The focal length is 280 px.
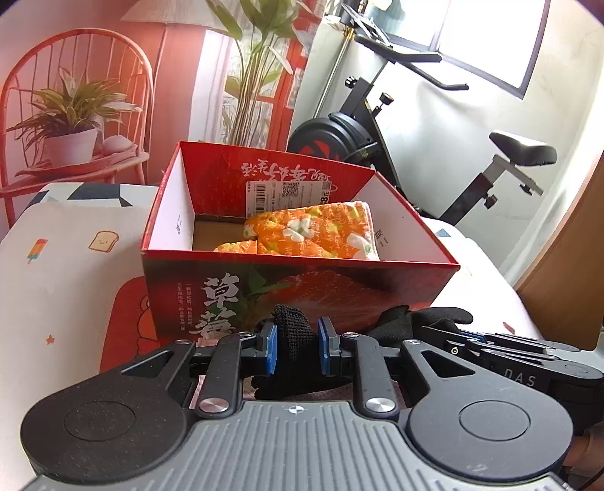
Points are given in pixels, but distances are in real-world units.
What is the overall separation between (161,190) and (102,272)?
6.14 inches

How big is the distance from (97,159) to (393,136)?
3.948 ft

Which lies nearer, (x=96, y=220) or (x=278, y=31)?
(x=96, y=220)

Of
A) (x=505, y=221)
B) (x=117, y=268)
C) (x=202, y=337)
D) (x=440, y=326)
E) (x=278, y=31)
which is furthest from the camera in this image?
(x=505, y=221)

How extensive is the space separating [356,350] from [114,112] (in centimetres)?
72.2

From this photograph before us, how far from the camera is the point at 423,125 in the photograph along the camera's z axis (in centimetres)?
107.2

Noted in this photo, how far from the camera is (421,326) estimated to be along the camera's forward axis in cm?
19.6

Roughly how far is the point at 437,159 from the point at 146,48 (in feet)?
3.784

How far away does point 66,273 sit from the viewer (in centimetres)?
27.2

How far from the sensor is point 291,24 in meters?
0.635

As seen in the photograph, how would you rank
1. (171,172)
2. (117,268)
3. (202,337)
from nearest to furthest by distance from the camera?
(202,337) < (171,172) < (117,268)

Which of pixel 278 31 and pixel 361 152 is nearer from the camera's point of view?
pixel 278 31

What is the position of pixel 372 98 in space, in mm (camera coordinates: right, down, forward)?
(301, -625, 973)

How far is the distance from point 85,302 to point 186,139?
59.1cm

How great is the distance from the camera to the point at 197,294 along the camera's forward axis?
8.18 inches

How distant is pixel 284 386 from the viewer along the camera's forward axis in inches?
5.54

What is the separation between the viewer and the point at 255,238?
35.5 cm

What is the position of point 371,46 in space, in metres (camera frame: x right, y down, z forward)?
(0.230, -0.642, 0.670)

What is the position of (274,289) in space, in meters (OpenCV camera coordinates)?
(-0.018, 0.027, 0.222)

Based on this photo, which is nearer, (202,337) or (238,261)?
(238,261)

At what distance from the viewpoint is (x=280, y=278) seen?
21.6 cm

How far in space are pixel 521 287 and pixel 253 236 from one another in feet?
1.969

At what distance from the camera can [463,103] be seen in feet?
2.956
